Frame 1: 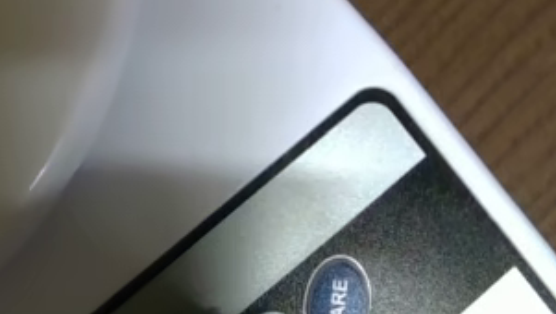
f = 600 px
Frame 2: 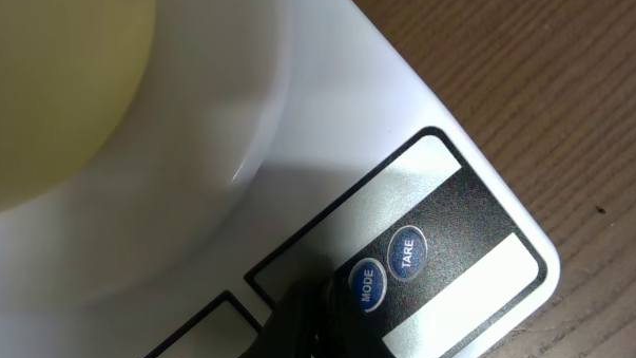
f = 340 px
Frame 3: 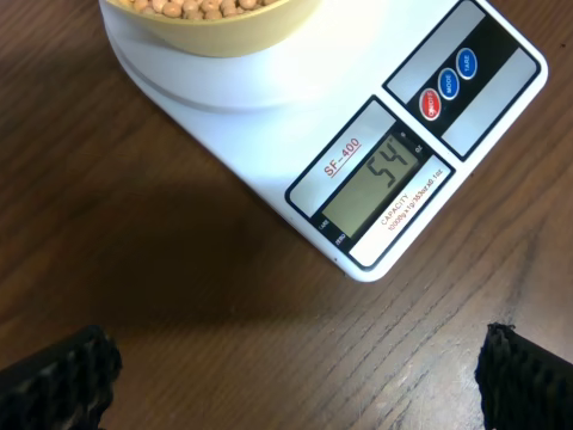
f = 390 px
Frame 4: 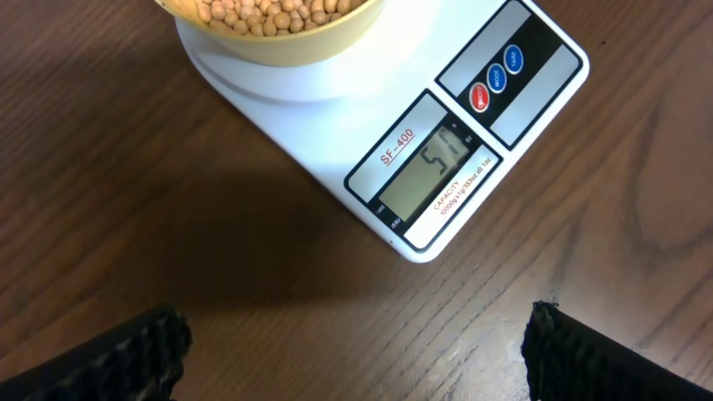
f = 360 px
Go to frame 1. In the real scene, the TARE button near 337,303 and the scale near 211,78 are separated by 4 centimetres, point to point.
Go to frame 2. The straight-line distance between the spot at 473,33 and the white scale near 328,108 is 6 centimetres.
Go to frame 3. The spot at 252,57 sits 18 centimetres from the camera.
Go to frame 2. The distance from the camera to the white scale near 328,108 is 9 centimetres.
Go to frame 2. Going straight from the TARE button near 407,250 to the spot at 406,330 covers 2 centimetres.
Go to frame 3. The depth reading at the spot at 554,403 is 7 centimetres.
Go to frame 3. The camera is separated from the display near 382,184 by 18 centimetres.
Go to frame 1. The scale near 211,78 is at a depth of 10 centimetres.
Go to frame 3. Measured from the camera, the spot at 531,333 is 19 centimetres away.
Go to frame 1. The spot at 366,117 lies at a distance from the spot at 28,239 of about 6 centimetres.
